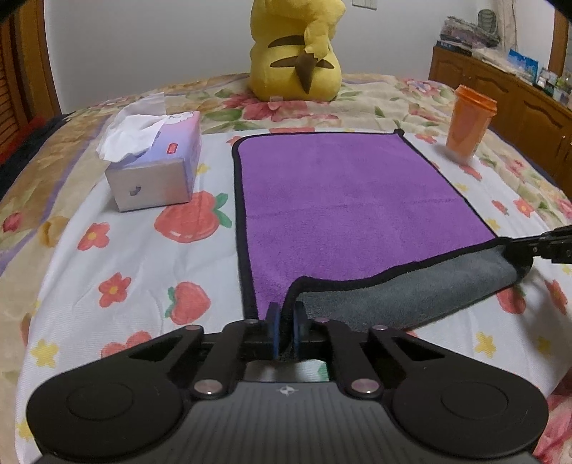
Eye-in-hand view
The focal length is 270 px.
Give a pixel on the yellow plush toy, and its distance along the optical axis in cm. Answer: (297, 50), 48 cm
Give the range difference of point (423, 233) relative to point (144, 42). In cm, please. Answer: -75 cm
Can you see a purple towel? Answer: Yes
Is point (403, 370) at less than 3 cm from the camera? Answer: No
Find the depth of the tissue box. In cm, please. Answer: 23 cm
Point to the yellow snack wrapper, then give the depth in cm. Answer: Can't see any yellow snack wrapper
